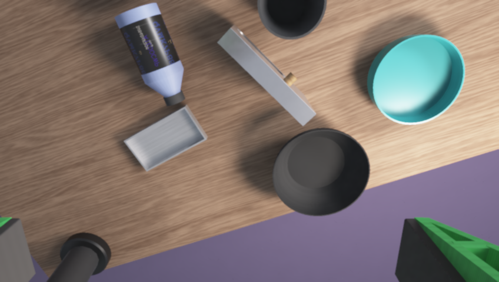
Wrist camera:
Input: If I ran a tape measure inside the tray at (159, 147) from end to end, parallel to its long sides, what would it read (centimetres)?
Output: about 11.5 centimetres
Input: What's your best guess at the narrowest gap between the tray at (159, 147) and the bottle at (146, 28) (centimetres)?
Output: about 1.5 centimetres
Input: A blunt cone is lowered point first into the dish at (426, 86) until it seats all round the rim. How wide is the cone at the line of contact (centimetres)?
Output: about 12.8 centimetres
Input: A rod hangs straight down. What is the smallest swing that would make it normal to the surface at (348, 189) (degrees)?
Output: about 56 degrees
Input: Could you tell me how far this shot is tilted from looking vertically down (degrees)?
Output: about 22 degrees
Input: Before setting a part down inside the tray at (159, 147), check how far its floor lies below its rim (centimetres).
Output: about 1.1 centimetres
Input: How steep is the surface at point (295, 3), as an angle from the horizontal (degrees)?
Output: about 0 degrees
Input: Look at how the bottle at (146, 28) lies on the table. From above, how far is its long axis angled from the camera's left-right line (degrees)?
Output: about 71 degrees
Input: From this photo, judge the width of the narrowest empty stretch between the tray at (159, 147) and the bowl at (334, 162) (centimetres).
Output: about 11.7 centimetres
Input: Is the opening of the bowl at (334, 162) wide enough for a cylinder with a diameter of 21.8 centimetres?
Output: no
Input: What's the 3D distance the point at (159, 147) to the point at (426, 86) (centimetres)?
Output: about 44.1 centimetres
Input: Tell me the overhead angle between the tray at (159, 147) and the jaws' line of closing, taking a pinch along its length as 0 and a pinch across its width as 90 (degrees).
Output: about 29 degrees
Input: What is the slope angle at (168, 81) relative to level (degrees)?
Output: about 38 degrees
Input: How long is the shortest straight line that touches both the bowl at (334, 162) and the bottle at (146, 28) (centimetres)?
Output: about 16.5 centimetres
